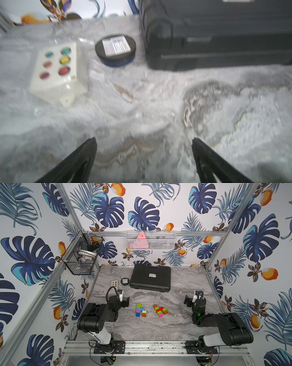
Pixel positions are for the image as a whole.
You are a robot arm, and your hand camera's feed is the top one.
> In this image, is the black round labelled tin at (116, 47) less than 0.072 metres from the tips of the fingers? Answer yes or no.
No
